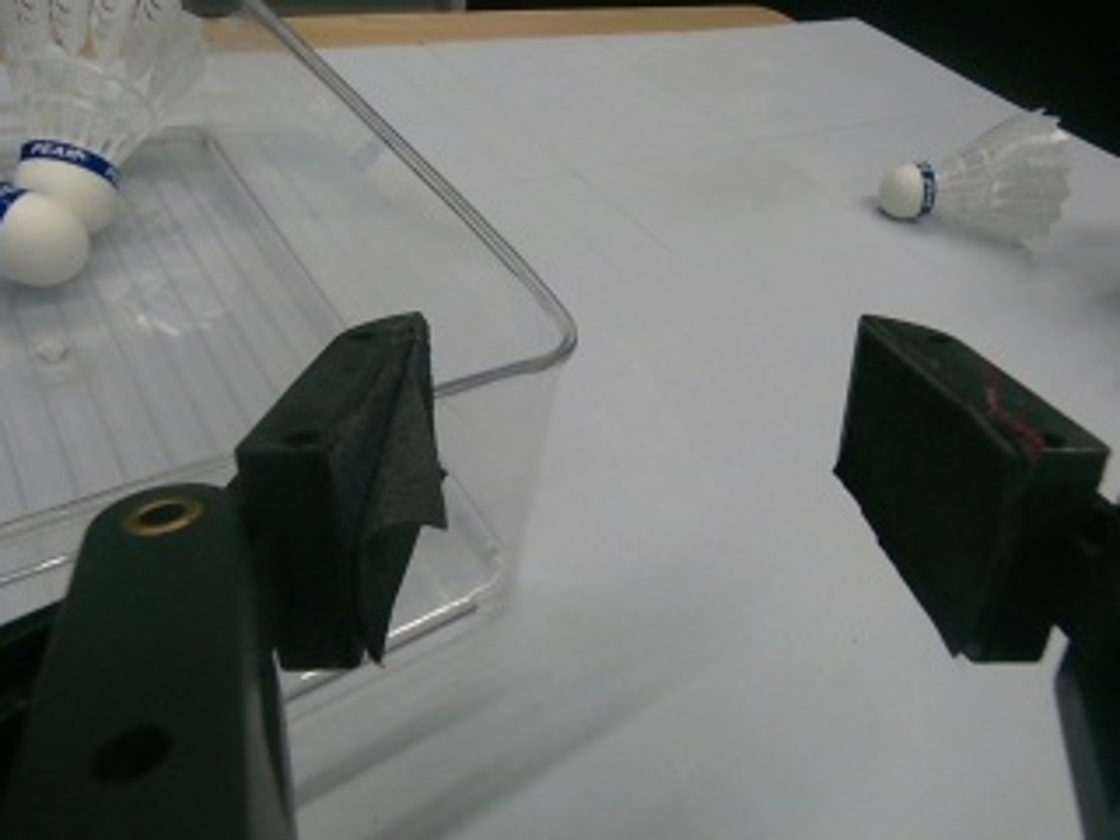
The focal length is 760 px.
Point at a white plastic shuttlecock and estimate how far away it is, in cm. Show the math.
Pixel: (995, 187)
Edges: (964, 150), (1002, 236)
Size in the image = sqrt((1002 - 964)^2 + (236 - 150)^2) = 94 px
Physical size: about 4.6 cm
Depth = focal length * physical size / size in the image = 760 * 4.6 / 94 = 37.2 cm
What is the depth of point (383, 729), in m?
0.152
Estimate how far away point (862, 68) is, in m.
0.552
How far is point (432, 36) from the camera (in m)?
0.470
